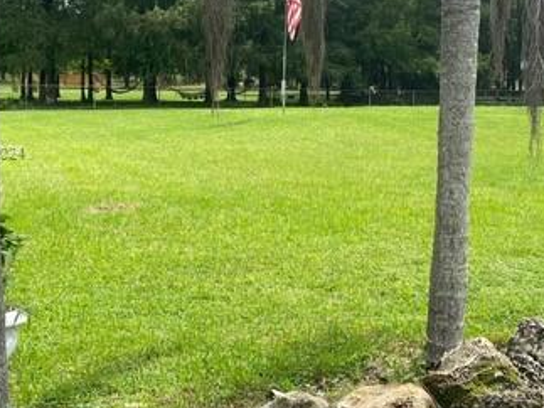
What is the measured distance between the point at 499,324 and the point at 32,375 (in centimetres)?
266

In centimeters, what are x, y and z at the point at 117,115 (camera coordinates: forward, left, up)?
(2433, 471, 272)

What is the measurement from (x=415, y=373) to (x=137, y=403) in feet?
4.48

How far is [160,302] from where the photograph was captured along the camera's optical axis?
5.24 meters

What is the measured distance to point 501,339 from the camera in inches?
174

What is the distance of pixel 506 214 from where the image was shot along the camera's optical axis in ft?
26.9

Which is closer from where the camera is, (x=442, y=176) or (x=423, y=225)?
(x=442, y=176)

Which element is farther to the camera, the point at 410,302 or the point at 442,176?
the point at 410,302

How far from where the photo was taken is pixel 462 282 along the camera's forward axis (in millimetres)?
3883

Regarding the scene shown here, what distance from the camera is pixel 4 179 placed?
10529mm

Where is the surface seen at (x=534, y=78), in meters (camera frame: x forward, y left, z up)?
(3.75, -1.29, 0.61)

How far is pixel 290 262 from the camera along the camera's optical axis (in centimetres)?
634

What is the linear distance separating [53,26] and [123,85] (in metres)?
6.48

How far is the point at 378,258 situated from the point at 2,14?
32.8 m

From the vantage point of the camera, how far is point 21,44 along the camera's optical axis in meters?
35.8

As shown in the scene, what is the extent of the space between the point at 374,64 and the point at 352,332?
1407 inches

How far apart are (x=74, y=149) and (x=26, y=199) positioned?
18.6ft

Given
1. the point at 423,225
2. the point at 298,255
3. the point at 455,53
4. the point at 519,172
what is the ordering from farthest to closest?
1. the point at 519,172
2. the point at 423,225
3. the point at 298,255
4. the point at 455,53

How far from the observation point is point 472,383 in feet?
10.6

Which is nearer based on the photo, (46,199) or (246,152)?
(46,199)

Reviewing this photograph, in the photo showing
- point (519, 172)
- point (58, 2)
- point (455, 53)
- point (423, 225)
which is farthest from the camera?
point (58, 2)

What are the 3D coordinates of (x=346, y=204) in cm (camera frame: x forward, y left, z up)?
(889, -84, -1)

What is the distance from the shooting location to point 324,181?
1066 centimetres
